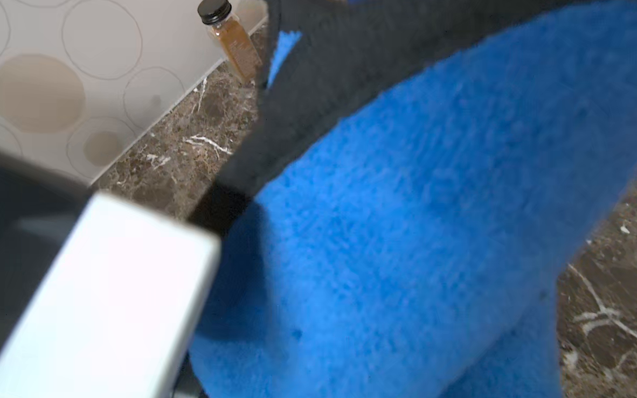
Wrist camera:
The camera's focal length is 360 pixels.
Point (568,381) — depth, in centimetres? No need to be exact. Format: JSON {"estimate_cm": 27}
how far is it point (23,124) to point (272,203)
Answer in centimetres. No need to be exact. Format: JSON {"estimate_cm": 61}
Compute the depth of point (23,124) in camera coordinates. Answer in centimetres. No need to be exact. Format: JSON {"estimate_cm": 52}
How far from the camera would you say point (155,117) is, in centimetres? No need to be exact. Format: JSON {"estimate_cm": 65}
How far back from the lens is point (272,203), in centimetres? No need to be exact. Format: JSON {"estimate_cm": 7}
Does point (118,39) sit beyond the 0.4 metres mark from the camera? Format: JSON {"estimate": true}
